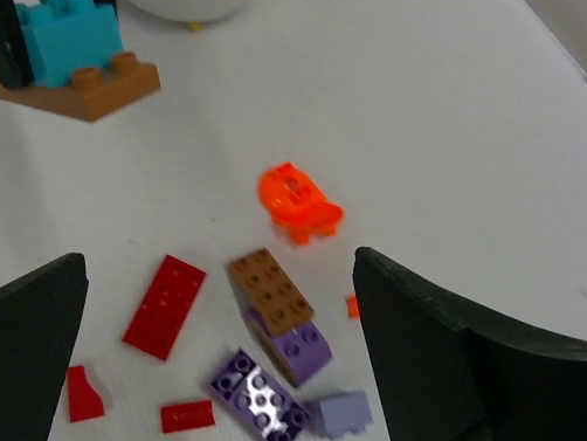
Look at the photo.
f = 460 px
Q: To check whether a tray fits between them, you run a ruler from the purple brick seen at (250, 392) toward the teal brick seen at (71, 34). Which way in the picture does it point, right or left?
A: Left.
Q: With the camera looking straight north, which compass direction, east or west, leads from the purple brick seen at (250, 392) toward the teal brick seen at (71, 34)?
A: West.
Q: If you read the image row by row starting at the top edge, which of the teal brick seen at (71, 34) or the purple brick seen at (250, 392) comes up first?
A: The teal brick.
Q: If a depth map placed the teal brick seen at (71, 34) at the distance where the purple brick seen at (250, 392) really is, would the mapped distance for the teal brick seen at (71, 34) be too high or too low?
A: Too high.
